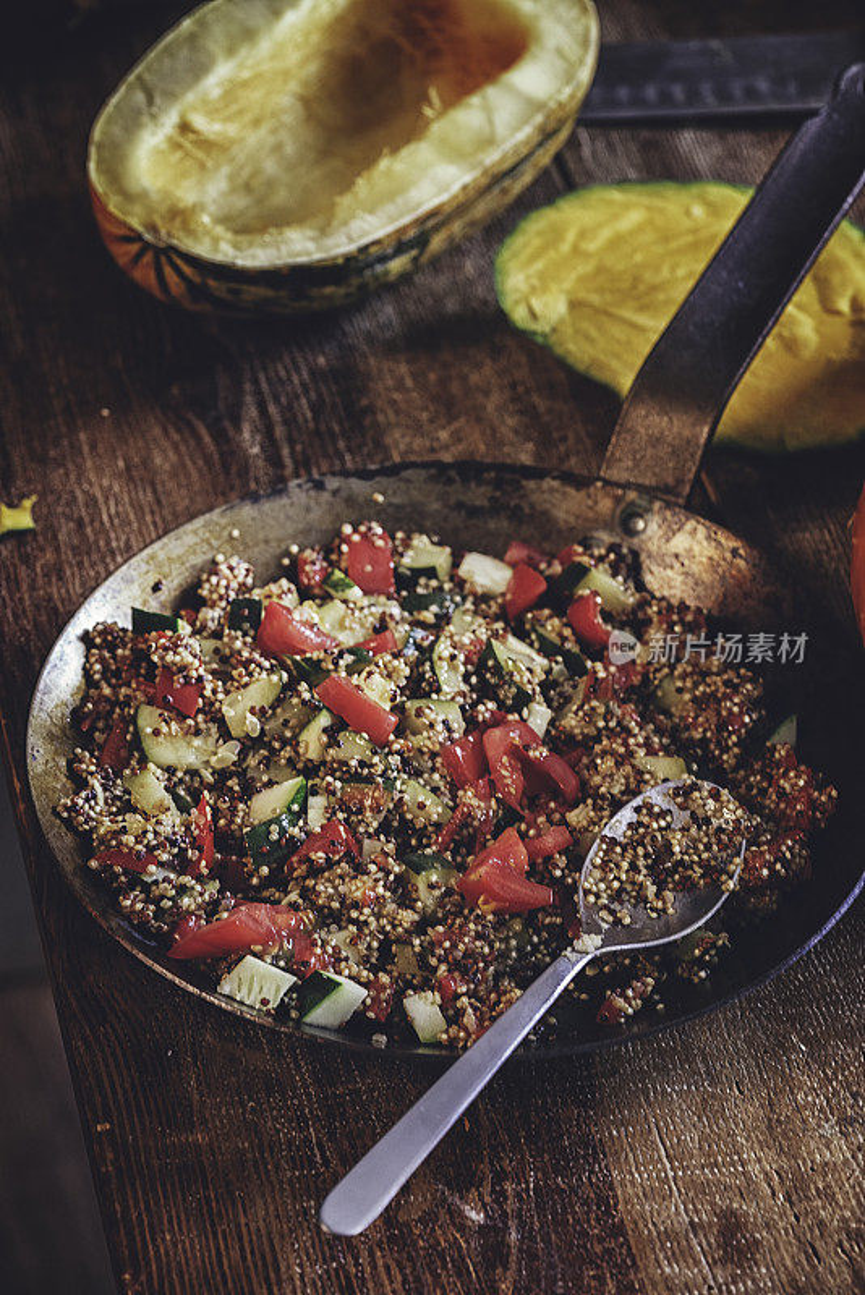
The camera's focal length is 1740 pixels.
| true length of the quinoa salad located at column 413, row 781 | 9.3 inches |
| the diced tomato located at column 240, row 931 ↔ the metal spoon located at column 511, row 1035 distance | 3.3 inches |
| the diced tomato located at column 240, row 931 span | 1.5 inches |
| the diced cucumber located at column 276, row 826 major axis length | 1.1 inches |
| the quinoa salad located at column 413, row 781 distance from lens | 21.1 inches |
